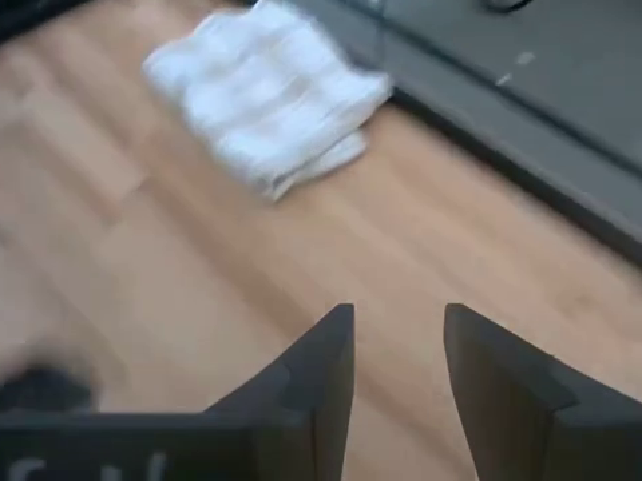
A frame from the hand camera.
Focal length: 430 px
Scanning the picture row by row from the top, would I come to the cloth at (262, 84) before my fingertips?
yes
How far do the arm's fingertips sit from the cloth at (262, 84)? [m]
0.448 meters
